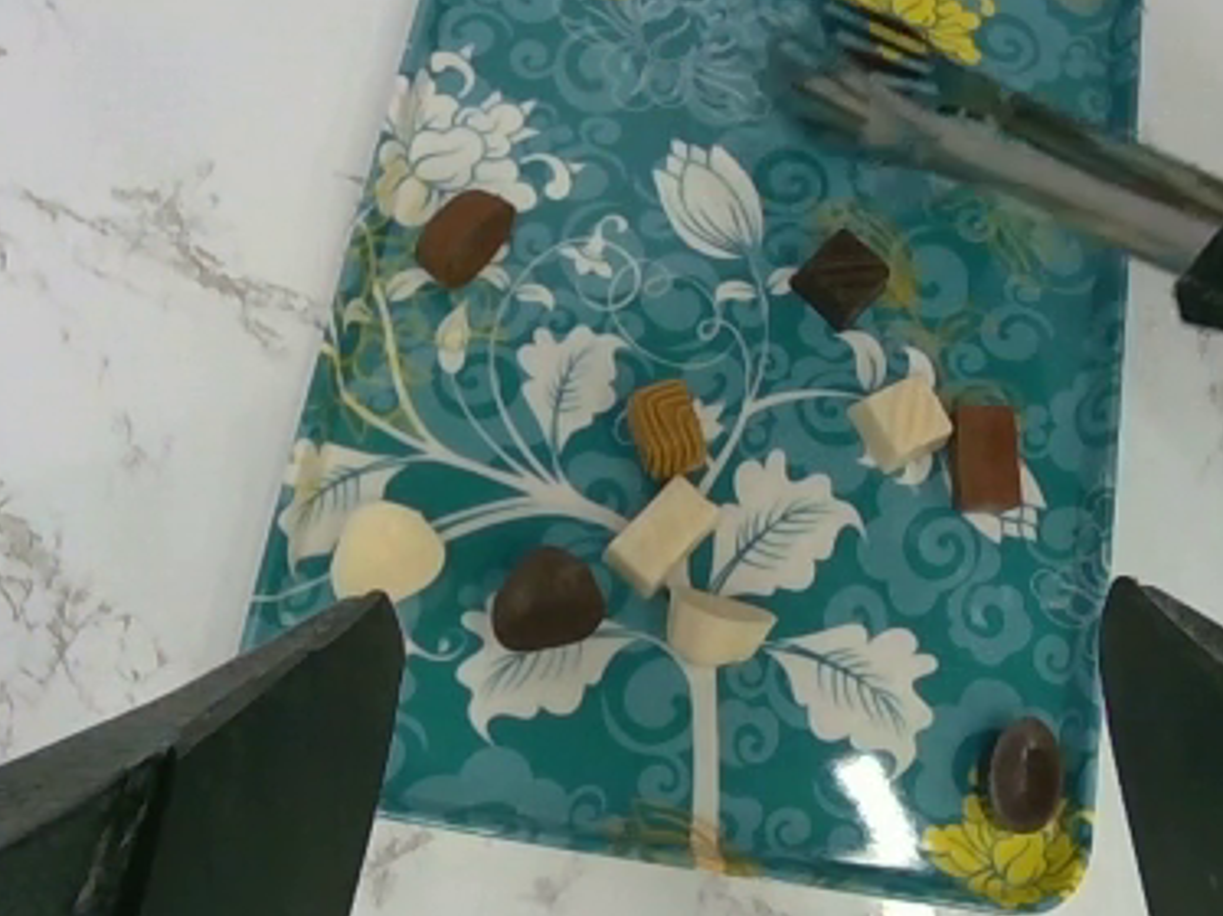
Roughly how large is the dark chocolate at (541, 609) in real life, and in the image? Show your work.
True size ≈ 3.4 cm
Endpoints: (506, 646), (586, 565)
Size in the image = √((586 − 506)² + (646 − 565)²) = 114 px
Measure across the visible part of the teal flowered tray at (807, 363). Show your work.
True size ≈ 26.7 cm
Endpoints: (341, 280), (1116, 419)
Size in the image = √((1116 − 341)² + (419 − 280)²) = 787 px
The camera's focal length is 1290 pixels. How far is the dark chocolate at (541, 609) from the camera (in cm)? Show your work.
Distance from the camera = focal length × true size / size in the image = 1290 × 3.4 / 114 = 38.5 cm
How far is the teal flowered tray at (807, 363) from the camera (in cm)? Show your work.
Distance from the camera = focal length × true size / size in the image = 1290 × 26.7 / 787 = 43.8 cm
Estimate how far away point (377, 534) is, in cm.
38.3
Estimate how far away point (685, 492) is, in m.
0.406
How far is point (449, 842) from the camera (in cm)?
38.2
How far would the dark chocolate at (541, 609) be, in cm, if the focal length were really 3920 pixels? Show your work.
Distance from the camera = focal length × true size / size in the image = 3920 × 3.4 / 114 = 116.9 cm
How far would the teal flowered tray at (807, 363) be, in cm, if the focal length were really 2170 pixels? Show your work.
Distance from the camera = focal length × true size / size in the image = 2170 × 26.7 / 787 = 73.6 cm
